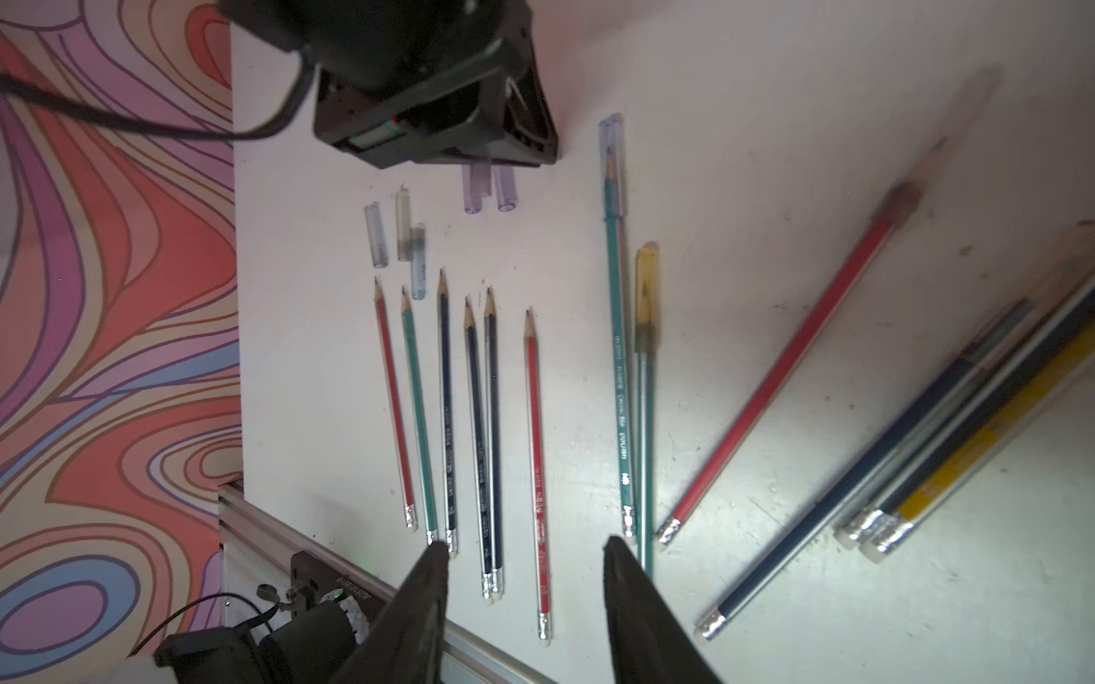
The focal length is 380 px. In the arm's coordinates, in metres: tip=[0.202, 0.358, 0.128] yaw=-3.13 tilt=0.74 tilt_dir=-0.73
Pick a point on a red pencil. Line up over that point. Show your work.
Red pencil: at (788, 356)
Going straight down, the gripper lands at: (663, 453)
Offset right in the picture ≈ 0.053 m
Offset up in the picture ≈ 0.046 m
Picture right, in the arm's axes = (cos(yaw), sin(yaw)) = (cos(-3.13), sin(-3.13)) = (-1.000, -0.012)
Picture up, in the arm's axes = (-sin(yaw), cos(yaw)) = (0.012, -1.000)
Move = offset right · picture right + offset up · picture up = 0.053 · (-1.000, -0.012) + 0.046 · (0.012, -1.000) = (-0.052, -0.047) m
Target = tip + move = (0.202, 0.358) + (-0.052, -0.047) = (0.150, 0.311) m
Distance to move = √((-0.052)² + (-0.047)²) = 0.070 m
Lined up before moving (within 0.02 m)? 0.070 ≥ 0.02, so no
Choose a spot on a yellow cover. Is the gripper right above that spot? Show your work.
Yellow cover: at (647, 296)
Going straight down, the gripper lands at: (663, 453)
Offset right in the picture ≈ -0.007 m
Offset up in the picture ≈ 0.073 m
Picture right, in the arm's axes = (cos(yaw), sin(yaw)) = (cos(-3.13), sin(-3.13)) = (-1.000, -0.012)
Picture up, in the arm's axes = (-sin(yaw), cos(yaw)) = (0.012, -1.000)
Move = offset right · picture right + offset up · picture up = -0.007 · (-1.000, -0.012) + 0.073 · (0.012, -1.000) = (0.008, -0.073) m
Target = tip + move = (0.202, 0.358) + (0.008, -0.073) = (0.210, 0.285) m
Distance to move = √(0.008² + (-0.073)²) = 0.073 m
Lined up (within 0.02 m)? 0.073 ≥ 0.02, so no
